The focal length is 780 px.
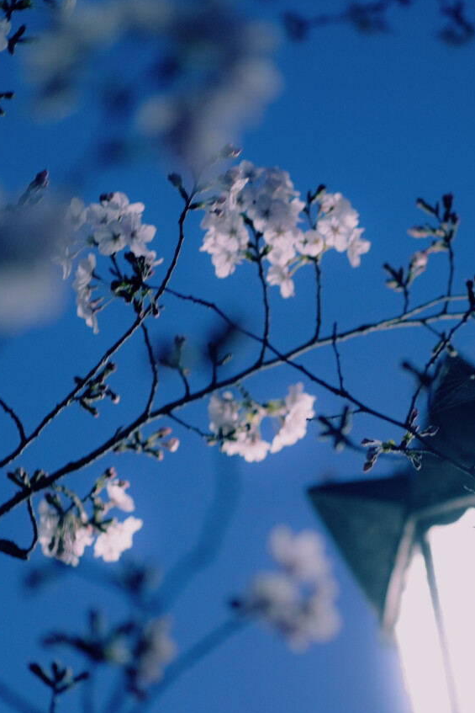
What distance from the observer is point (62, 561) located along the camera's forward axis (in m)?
3.33

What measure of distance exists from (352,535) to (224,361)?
890 mm

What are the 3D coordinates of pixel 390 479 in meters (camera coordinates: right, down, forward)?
(0.54, 0.43, 2.72)

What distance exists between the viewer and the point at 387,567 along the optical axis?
260 cm

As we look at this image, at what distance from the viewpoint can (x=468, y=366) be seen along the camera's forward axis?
2881 millimetres

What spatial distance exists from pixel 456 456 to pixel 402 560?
398 millimetres

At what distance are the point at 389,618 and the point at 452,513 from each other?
17.5 inches

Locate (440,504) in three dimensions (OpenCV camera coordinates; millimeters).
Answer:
(654, 475, 2464)

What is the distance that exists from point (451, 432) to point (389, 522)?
0.39 m

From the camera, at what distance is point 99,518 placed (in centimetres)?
347

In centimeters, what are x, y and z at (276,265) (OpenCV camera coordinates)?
(17, -38, 333)

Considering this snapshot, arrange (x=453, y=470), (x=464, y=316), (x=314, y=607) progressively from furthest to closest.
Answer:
(x=314, y=607) → (x=464, y=316) → (x=453, y=470)

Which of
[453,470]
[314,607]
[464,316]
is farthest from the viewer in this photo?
[314,607]

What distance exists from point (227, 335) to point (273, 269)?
1.31 feet

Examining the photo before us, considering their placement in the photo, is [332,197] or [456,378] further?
[332,197]

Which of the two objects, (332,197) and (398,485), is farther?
(332,197)

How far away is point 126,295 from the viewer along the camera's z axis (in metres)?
3.09

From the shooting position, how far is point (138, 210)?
3248 millimetres

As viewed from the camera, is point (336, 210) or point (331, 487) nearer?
point (331, 487)

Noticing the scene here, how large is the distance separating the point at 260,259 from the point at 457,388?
902 mm

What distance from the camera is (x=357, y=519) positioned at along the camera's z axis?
8.76 feet

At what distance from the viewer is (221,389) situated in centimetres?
308

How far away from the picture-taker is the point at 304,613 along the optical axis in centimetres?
378
